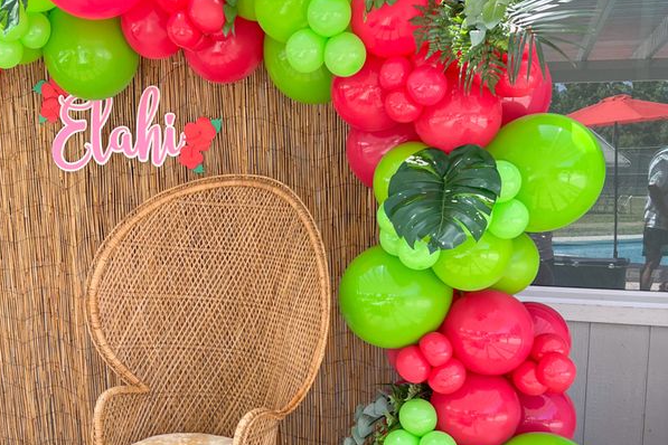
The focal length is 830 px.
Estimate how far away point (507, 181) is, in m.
1.883
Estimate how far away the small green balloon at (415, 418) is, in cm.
206.8
